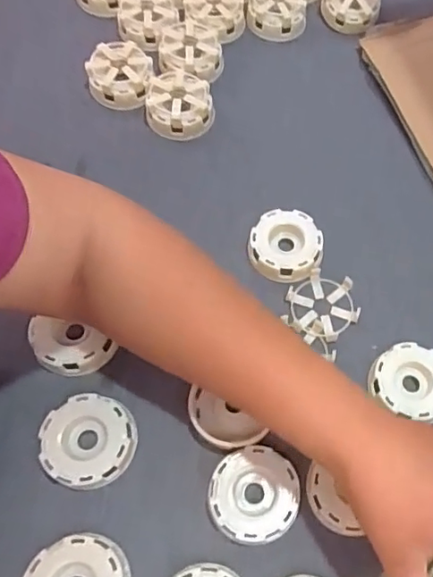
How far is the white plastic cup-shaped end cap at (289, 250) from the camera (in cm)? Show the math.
Endpoints: (247, 246), (323, 246)
Real span ≈ 6.9 cm
Apparent span = 323 − 247 = 76 px
Focal length ≈ 550 px
Distance = focal length × real span ÷ apparent span = 550 × 6.9 ÷ 76 = 49.9 cm
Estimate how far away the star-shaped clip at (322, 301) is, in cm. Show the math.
Endpoints: (288, 308), (360, 308)
Real span ≈ 6.3 cm
Apparent span = 360 − 288 = 72 px
Distance = focal length × real span ÷ apparent span = 550 × 6.3 ÷ 72 = 48.1 cm
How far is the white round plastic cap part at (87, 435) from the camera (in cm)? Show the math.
Endpoints: (37, 438), (137, 438)
Real span ≈ 7.3 cm
Apparent span = 137 − 37 = 100 px
Distance = focal length × real span ÷ apparent span = 550 × 7.3 ÷ 100 = 40.1 cm
